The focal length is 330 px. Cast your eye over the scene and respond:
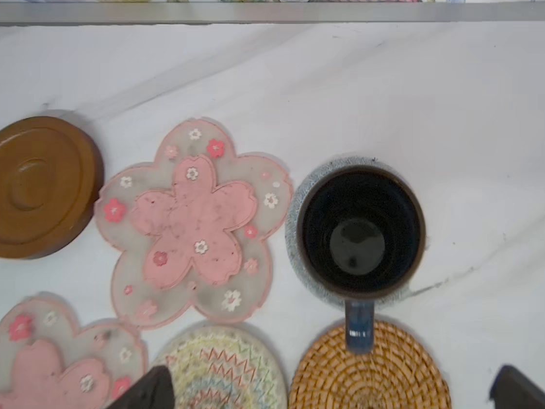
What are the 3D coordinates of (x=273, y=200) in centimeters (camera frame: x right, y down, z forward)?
(0.3, -0.3, 25.6)

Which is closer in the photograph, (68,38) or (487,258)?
(487,258)

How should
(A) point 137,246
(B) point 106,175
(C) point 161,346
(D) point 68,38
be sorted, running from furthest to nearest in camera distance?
(D) point 68,38
(B) point 106,175
(A) point 137,246
(C) point 161,346

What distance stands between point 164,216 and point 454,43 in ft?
0.899

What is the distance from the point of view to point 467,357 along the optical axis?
20.5 centimetres

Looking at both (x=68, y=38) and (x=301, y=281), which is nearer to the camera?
(x=301, y=281)

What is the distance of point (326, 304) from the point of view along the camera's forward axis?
0.765 ft

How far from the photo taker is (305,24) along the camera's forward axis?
0.288 m

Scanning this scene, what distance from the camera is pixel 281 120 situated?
27.3 cm

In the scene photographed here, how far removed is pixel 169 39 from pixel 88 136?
105mm

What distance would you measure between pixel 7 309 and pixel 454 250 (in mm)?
339

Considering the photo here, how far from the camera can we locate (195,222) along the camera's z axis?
268 mm

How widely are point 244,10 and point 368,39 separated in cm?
12.4

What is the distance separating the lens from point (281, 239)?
25.0 cm

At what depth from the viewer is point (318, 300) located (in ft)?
0.772

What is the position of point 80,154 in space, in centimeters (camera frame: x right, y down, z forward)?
(-14.9, -3.8, 29.3)

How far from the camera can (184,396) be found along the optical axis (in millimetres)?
239

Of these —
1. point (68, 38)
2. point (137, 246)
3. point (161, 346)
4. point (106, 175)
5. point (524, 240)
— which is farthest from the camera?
point (68, 38)

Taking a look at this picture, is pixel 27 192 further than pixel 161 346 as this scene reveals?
Yes

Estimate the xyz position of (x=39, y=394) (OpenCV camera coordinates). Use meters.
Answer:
(-0.161, 0.126, 0.267)

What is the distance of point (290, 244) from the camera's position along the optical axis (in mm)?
243

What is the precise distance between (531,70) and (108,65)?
1.201ft

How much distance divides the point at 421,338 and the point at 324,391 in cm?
7.4
